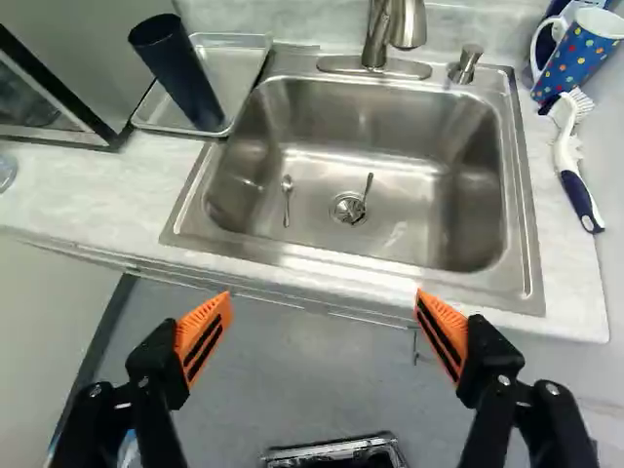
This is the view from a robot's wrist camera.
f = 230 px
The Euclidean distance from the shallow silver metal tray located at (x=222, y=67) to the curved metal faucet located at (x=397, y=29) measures 46.3 centimetres.
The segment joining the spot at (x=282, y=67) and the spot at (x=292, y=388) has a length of 117.1 centimetres.
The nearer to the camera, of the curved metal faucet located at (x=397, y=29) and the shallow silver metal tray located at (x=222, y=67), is the curved metal faucet.
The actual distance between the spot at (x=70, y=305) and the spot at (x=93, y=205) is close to 88.7 centimetres.
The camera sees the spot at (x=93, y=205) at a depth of 43.8 centimetres.
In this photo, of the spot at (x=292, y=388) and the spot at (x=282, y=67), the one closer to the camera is the spot at (x=282, y=67).
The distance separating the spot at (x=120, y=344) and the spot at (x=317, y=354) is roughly 96.3 centimetres.
